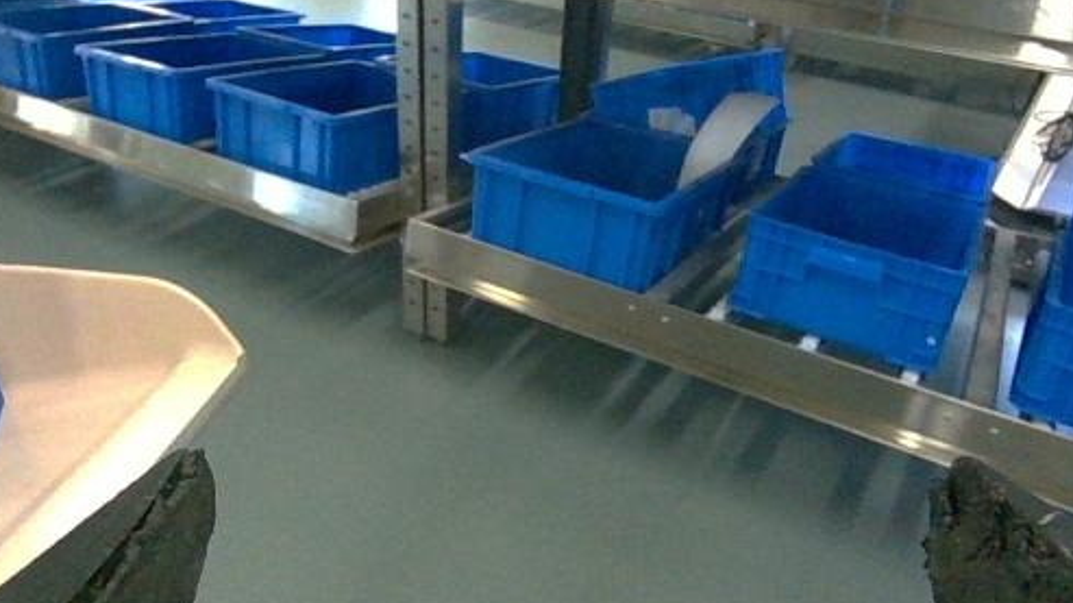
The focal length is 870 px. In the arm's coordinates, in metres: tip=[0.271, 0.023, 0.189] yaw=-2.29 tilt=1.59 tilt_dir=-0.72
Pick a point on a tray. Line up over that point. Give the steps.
Tray: at (40, 403)
Going straight down, the gripper lands: below the image
Error right in the image ≈ -0.155 m
Error up in the image ≈ 0.151 m
Image right, in the arm's axes = (cos(yaw), sin(yaw)) = (cos(-2.29), sin(-2.29)) = (-0.659, -0.752)
Image up, in the arm's axes = (-sin(yaw), cos(yaw)) = (0.752, -0.659)
Move = error right × image right + error up × image up = -0.155 × (-0.659, -0.752) + 0.151 × (0.752, -0.659) = (0.216, 0.017) m
New position = tip + move = (0.271, 0.023) + (0.216, 0.017) = (0.487, 0.040) m
Length of the move = √(0.216² + 0.017²) = 0.217 m
Lined up before moving (within 0.02 m)? 0.217 ≥ 0.02, so no
